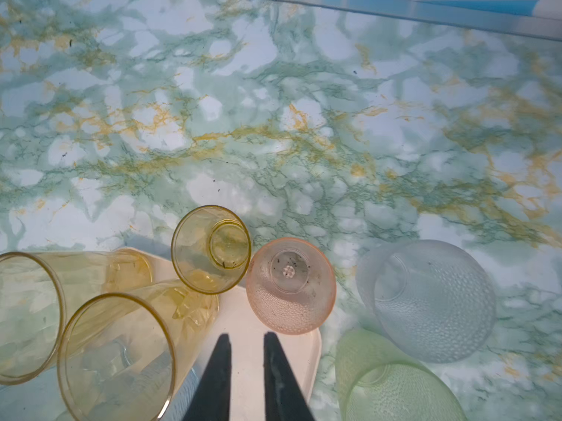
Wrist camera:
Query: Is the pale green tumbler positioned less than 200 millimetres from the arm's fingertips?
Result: Yes.
